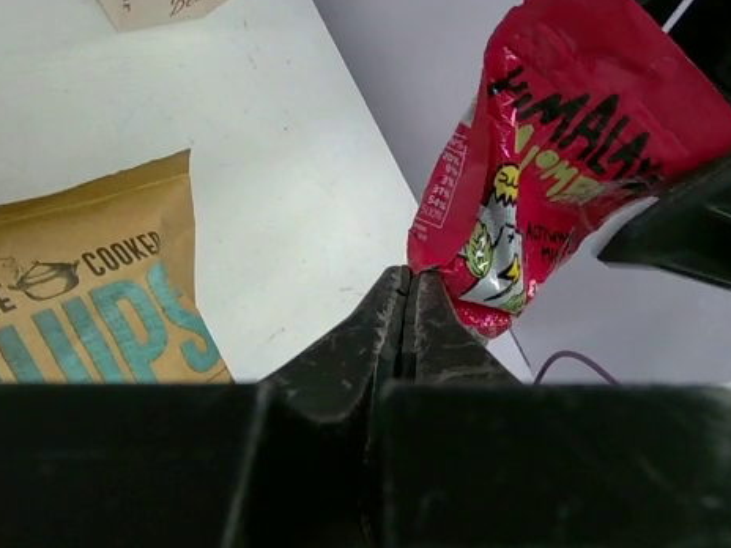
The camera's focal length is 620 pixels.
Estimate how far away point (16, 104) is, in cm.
35.2
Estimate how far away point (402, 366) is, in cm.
8.9
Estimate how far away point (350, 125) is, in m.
0.708
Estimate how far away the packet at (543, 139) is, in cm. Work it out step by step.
Real size ≈ 8.2 cm
Edges: (408, 245), (672, 40)
Apparent size = √((672 - 408)² + (245 - 40)²) = 334 px
Depth = focal length · real size / apparent size = 620 · 8.2 / 334 = 15.2 cm
